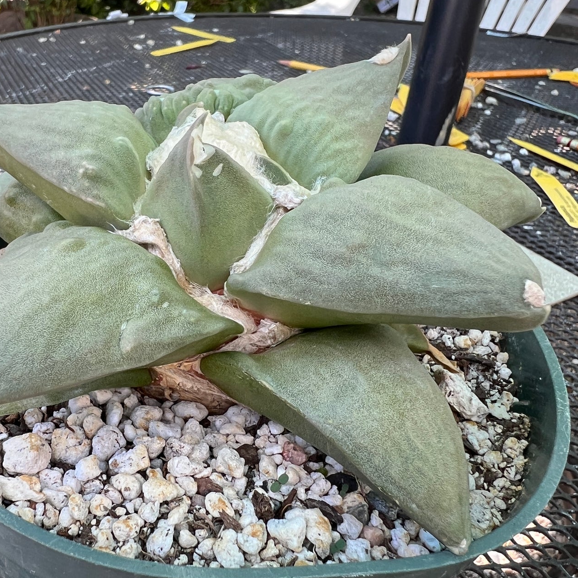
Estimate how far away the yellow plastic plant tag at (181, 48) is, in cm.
125.7
